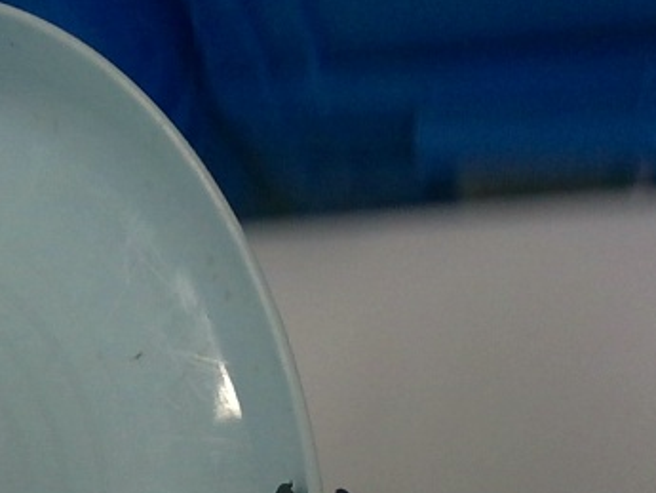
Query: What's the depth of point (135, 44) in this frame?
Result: 34.7 cm
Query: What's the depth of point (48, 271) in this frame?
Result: 12.2 cm
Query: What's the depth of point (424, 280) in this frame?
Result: 32.2 cm
